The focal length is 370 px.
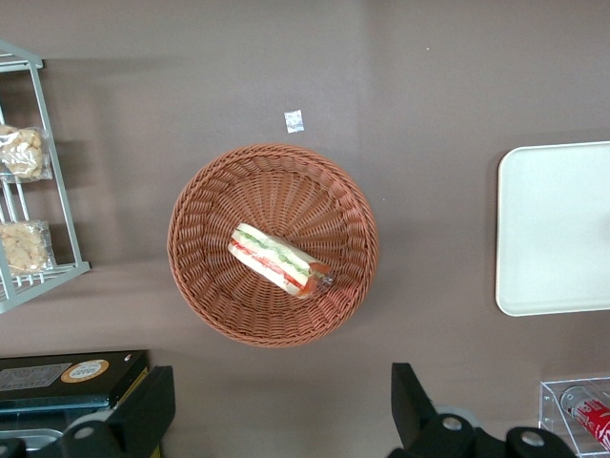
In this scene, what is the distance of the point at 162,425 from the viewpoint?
13.5 cm

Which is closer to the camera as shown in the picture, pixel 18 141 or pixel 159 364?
pixel 18 141

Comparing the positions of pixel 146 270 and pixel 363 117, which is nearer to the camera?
pixel 363 117

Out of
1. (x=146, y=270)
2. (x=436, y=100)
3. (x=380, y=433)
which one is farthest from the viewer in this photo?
(x=380, y=433)

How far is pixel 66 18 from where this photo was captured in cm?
52.0

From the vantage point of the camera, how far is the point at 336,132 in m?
0.547

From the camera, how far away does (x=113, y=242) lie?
0.575 metres

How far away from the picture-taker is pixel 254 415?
2.055ft

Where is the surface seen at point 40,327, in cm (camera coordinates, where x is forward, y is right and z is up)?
(60.0, -43.7, -15.2)

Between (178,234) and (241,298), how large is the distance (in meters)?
0.139

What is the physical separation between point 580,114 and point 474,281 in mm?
291

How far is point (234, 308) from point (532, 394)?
20.43 inches

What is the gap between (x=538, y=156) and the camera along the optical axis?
55.1 centimetres

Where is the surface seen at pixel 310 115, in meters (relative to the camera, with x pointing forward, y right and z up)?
(0.543, 0.003, 0.174)

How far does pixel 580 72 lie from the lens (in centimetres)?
53.3

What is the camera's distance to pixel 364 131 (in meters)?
0.546

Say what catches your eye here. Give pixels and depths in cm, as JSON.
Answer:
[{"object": "cream tray", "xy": [553, 228], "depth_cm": 57.0}, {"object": "round reddish-brown basket", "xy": [286, 181], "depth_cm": 54.5}, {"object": "sandwich", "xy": [278, 260], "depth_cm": 47.8}, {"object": "black machine", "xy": [68, 376], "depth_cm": 53.2}, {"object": "small white scrap", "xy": [294, 120], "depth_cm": 54.3}]

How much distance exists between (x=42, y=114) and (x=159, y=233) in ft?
0.759
